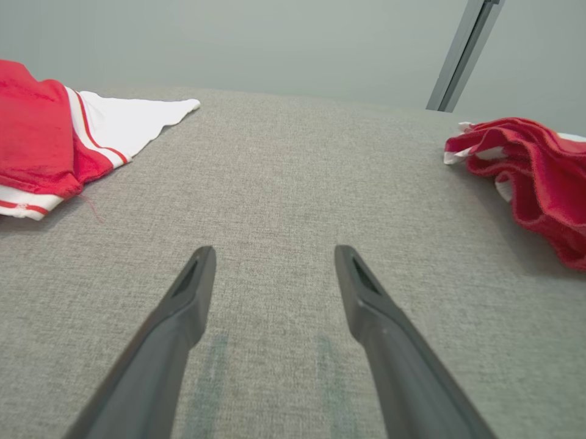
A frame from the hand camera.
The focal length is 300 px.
Can you tell me whether the folded garment at x=582, y=183 or point x=282, y=20 is closer to the camera?
the folded garment at x=582, y=183
What is the distance between the camera and point x=240, y=250 (centimetres)?
16.9 cm
Say the depth of point x=335, y=330. [centimetres]
14.3 cm
Need depth of point x=359, y=39 from the camera. [centimetres]
56.3 cm
which of point x=581, y=217 and point x=144, y=190 does the camera see from farther away
point x=144, y=190
